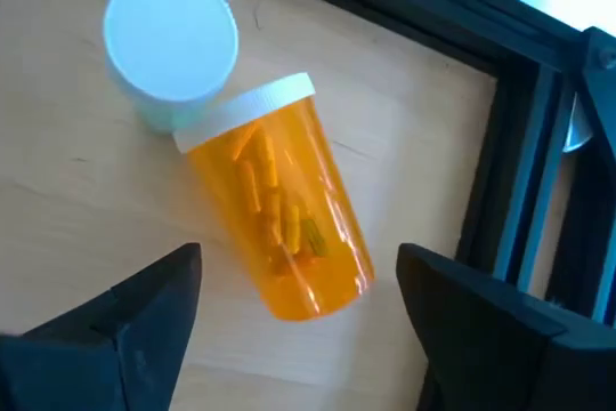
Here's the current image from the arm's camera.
1. Shift needed to aim at the white-capped bottle located at [171, 47], excluding any forward motion?
28 millimetres left; 59 millimetres up
2. Where does the black frame bar located at [511, 171] sit, left or right, with respect to the gripper?
right
3. In the wrist cam, what up/down offset separates the end effector's pointing axis from the black frame bar located at [511, 171]?
15 millimetres up
